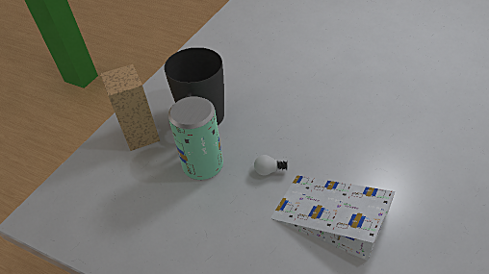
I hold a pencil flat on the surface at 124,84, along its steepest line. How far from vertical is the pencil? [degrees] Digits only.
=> 90
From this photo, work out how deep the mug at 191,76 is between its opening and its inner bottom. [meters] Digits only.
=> 0.110
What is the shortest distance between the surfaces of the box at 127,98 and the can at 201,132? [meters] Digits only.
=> 0.065
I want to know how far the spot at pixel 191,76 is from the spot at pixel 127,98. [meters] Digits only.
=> 0.143
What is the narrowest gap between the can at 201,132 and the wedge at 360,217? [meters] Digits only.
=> 0.112
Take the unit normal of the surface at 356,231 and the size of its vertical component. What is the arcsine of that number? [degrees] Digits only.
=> 72
